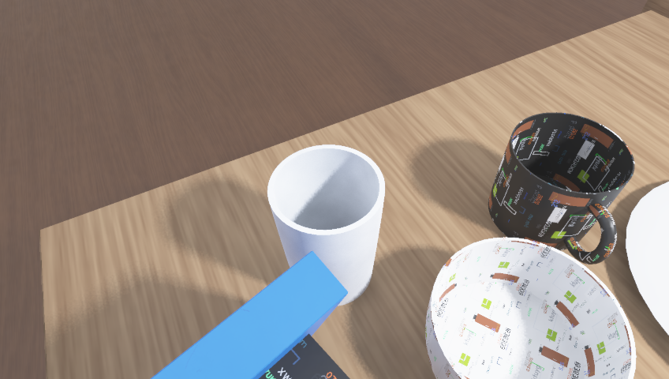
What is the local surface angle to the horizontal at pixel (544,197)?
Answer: 90 deg
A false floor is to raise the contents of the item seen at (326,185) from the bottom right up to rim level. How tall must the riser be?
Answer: 10.6 cm
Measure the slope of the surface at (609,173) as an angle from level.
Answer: 90 deg
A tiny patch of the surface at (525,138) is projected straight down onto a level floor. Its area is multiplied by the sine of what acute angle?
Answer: 0 deg
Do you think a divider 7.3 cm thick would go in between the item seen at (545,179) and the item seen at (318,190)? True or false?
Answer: True
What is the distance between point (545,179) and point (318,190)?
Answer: 23.9 cm
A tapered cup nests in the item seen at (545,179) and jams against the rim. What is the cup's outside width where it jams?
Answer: 9.0 cm
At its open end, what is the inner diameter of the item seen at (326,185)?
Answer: 7.2 cm
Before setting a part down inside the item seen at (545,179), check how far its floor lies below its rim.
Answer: 7.7 cm
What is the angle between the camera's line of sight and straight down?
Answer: 40 deg
